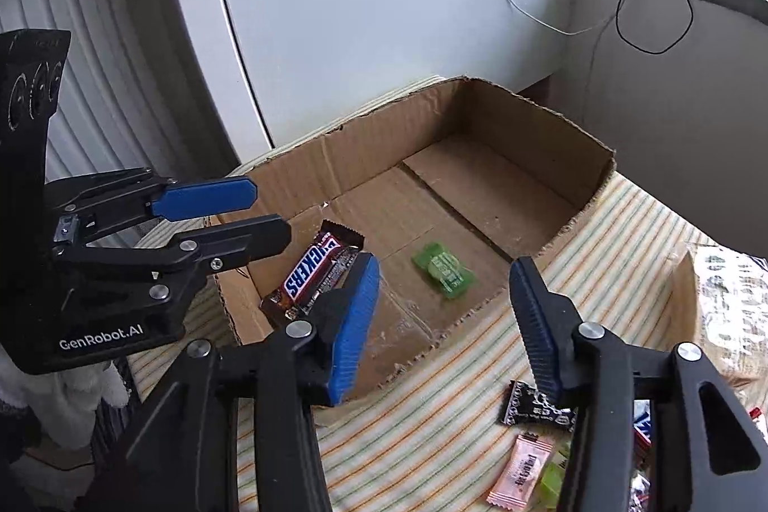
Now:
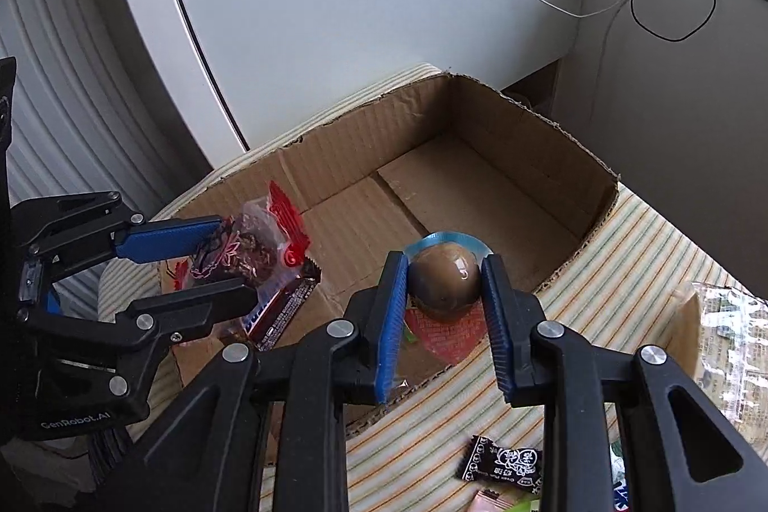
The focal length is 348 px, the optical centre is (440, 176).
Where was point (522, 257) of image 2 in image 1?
[536, 227]
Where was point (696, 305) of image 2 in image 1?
[689, 260]
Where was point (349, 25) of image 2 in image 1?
[370, 37]
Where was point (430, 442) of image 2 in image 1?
[470, 392]
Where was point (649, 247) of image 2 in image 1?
[644, 219]
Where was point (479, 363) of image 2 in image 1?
[509, 317]
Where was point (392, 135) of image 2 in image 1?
[416, 130]
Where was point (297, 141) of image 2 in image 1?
[338, 129]
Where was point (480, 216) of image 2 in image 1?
[497, 196]
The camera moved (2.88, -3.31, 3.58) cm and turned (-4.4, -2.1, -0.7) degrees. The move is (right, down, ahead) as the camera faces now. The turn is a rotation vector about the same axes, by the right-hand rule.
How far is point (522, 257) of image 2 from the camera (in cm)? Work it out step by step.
Same point in image 1: (536, 227)
Lens distortion: small
With the camera's turn undone = (536, 227) rotated by (4.4, 2.1, 0.7) degrees = (549, 202)
Disparity in y = 202 - 257 = -55 px
Pixels from centre = 202 - 176 = 26 px
Depth = (focal length × move down - pixels from centre × move ahead) / disparity = (348 × (-3.31) - 26 × 3.58) / (-55) = (-1151.88 - 93.08) / (-55) = -1244.96 / (-55) = 22.6 cm
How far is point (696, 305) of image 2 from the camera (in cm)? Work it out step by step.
Same point in image 1: (689, 260)
Lens distortion: too large to triangulate
Estimated depth ≈ 16.6 cm
